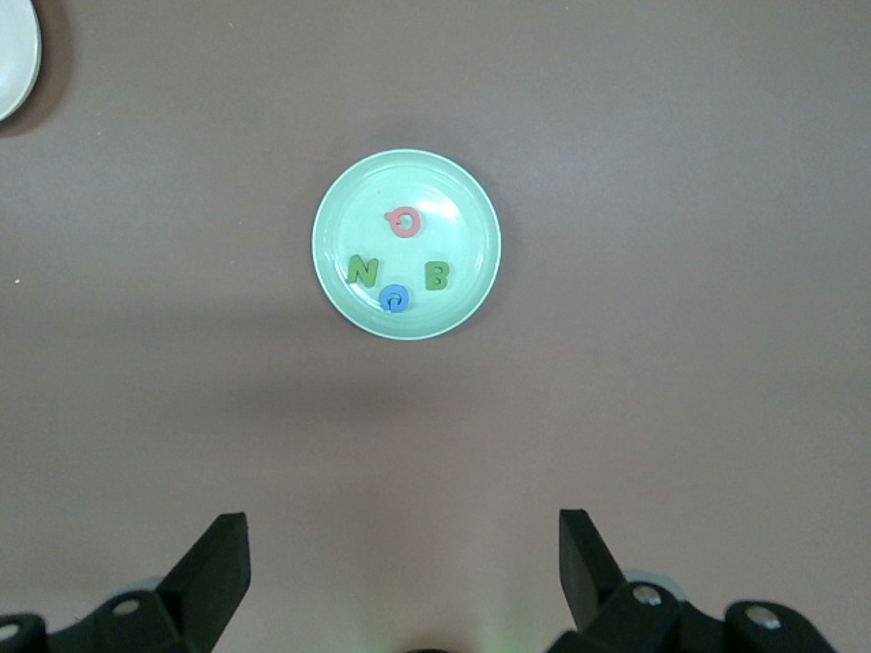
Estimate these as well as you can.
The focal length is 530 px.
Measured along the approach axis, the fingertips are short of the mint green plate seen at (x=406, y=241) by 42.4 cm.
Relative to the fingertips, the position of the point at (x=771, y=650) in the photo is lower.
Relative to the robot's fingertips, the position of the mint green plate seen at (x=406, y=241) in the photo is higher.
